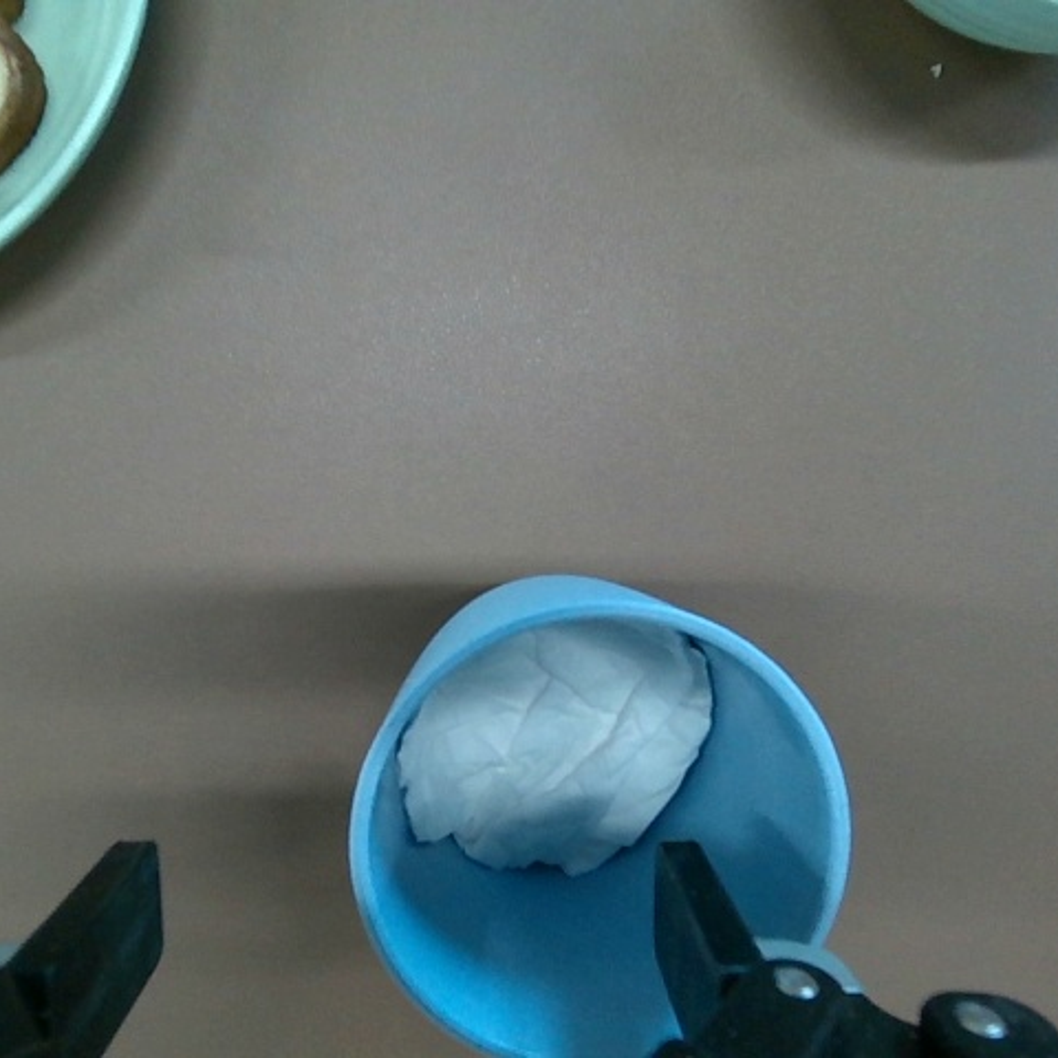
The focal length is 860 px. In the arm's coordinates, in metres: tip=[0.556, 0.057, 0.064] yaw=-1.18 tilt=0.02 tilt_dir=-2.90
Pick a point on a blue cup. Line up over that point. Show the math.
Blue cup: pixel (527, 944)
Spot straight below the gripper: (409, 861)
Error right in the picture ≈ 0.023 m
Error up in the picture ≈ -0.021 m
Picture right, in the arm's axes = (cos(yaw), sin(yaw)) = (cos(-1.18), sin(-1.18)) = (0.381, -0.925)
Picture up, in the arm's axes = (-sin(yaw), cos(yaw)) = (0.925, 0.381)
Move = error right × picture right + error up × picture up = 0.023 × (0.381, -0.925) + (-0.021) × (0.925, 0.381) = (-0.011, -0.029) m
Goal = tip + move = (0.556, 0.057) + (-0.011, -0.029) = (0.545, 0.028) m
Length of the move = √((-0.011)² + (-0.029)²) = 0.031 m
Lined up before the move (within 0.02 m)? 0.031 ≥ 0.02, so no
